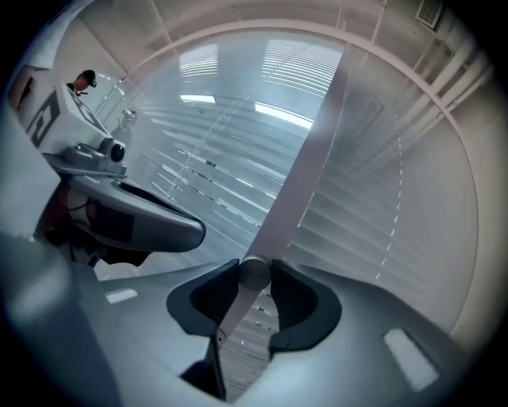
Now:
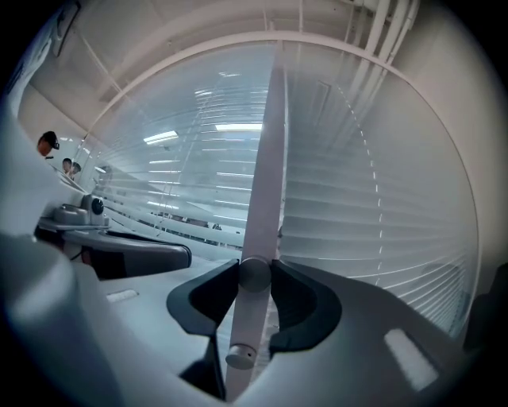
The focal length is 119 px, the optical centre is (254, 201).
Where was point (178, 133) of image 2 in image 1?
[217, 101]
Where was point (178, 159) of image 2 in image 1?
[211, 127]
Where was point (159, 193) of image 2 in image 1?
[183, 154]
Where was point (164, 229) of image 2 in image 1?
[178, 190]
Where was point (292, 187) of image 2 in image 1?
[313, 193]
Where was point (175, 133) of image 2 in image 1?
[213, 99]
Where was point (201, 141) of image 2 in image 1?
[239, 117]
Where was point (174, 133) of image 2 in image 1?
[212, 99]
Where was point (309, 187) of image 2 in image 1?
[329, 199]
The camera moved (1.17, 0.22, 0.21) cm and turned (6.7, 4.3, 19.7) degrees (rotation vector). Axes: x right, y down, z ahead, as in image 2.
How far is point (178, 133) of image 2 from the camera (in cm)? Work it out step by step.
Same point in image 1: (217, 101)
Lens distortion: too large to triangulate
Estimated depth ≈ 22.0 cm
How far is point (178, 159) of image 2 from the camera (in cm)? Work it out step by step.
Same point in image 1: (211, 127)
Lens distortion: too large to triangulate
Estimated depth ≈ 19.8 cm
